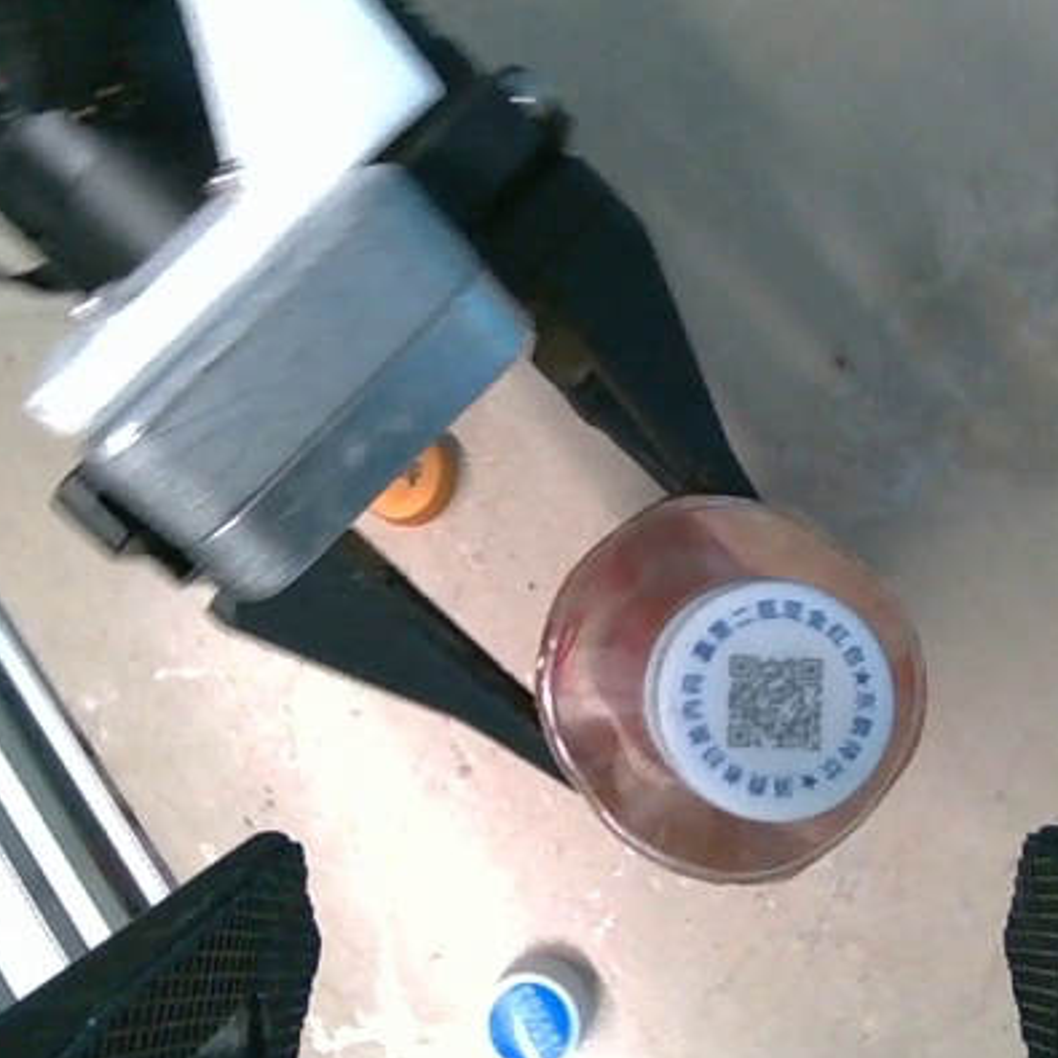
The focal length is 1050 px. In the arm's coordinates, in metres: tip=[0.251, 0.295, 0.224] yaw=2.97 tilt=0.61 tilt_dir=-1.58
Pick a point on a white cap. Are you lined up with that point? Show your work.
White cap: pixel (772, 697)
Where the gripper would land if lowered vertically: (691, 825)
Offset right in the picture ≈ 0.010 m
Offset up in the picture ≈ 0.015 m
Picture right, in the arm's axes = (cos(yaw), sin(yaw)) = (cos(2.97), sin(2.97)) = (-0.985, 0.171)
Picture up, in the arm's axes = (-sin(yaw), cos(yaw)) = (-0.171, -0.985)
Move = offset right × picture right + offset up × picture up = 0.010 × (-0.985, 0.171) + 0.015 × (-0.171, -0.985) = (-0.012, -0.013) m
Goal = tip + move = (0.251, 0.295) + (-0.012, -0.013) = (0.239, 0.282) m
Distance to move = √((-0.012)² + (-0.013)²) = 0.018 m
Lined up (within 0.02 m)? 0.018 < 0.02, so yes
